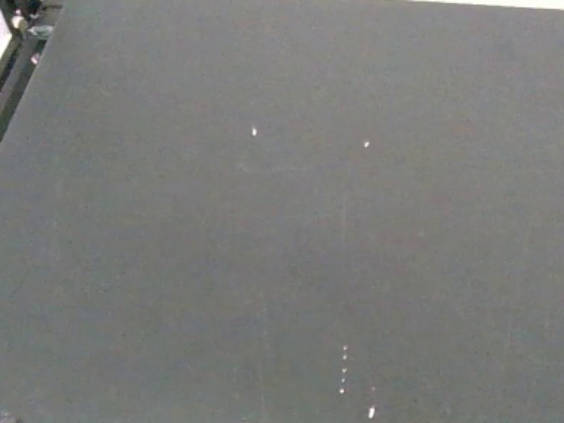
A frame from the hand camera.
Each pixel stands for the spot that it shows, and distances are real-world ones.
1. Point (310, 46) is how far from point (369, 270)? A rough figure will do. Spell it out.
two hundred twenty-eight millimetres
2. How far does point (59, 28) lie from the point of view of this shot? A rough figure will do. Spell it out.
five hundred twenty-five millimetres
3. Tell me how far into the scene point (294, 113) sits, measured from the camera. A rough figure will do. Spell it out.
four hundred fifty-nine millimetres
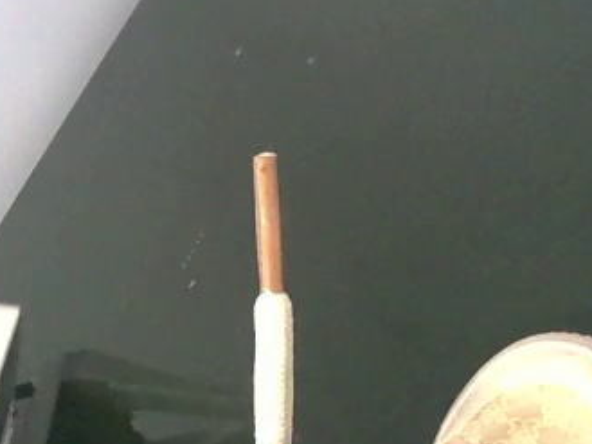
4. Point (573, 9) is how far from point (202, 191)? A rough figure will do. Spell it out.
two hundred ninety millimetres
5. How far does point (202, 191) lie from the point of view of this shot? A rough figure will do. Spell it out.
five hundred fifty-eight millimetres
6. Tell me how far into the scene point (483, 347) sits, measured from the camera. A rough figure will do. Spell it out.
three hundred eighty-four millimetres
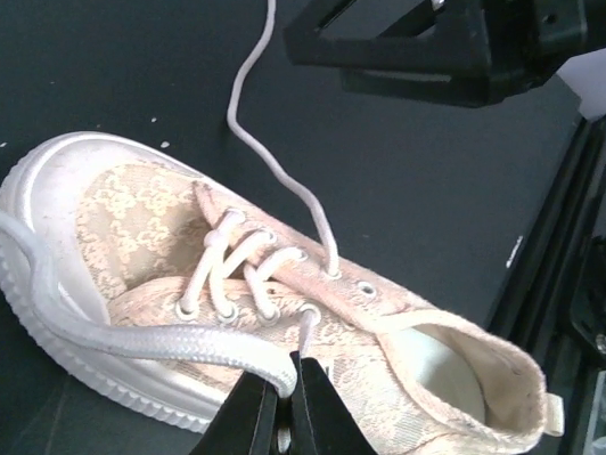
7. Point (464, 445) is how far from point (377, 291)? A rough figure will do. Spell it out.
sixty-nine millimetres
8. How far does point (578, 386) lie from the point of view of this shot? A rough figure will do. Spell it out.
three hundred twenty-seven millimetres
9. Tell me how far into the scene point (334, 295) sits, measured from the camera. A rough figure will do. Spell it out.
one hundred seventy millimetres
